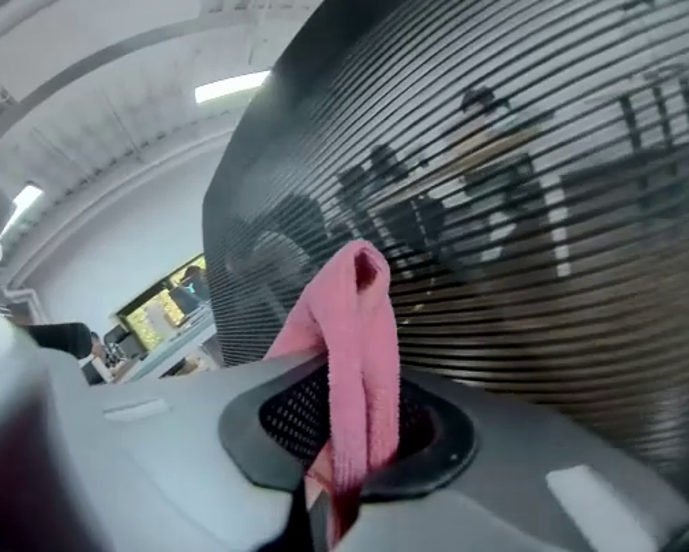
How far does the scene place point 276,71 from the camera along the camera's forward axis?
0.370 feet

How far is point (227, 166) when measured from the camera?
0.639 feet

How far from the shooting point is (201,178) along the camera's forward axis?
2.43m

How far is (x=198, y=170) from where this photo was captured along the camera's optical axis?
7.813 feet

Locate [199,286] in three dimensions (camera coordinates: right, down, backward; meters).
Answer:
(-1.147, 0.111, -1.473)

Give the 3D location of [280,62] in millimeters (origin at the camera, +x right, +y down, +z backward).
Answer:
(-54, -164, -106)

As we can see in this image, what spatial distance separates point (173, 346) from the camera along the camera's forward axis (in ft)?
2.38

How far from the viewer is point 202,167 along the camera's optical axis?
2.40 meters

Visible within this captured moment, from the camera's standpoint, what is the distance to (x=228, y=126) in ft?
6.30

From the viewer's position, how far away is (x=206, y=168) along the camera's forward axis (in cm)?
243.9

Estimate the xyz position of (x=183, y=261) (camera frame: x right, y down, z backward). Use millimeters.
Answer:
(-2253, -132, -2490)

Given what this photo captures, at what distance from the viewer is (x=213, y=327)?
0.82 metres
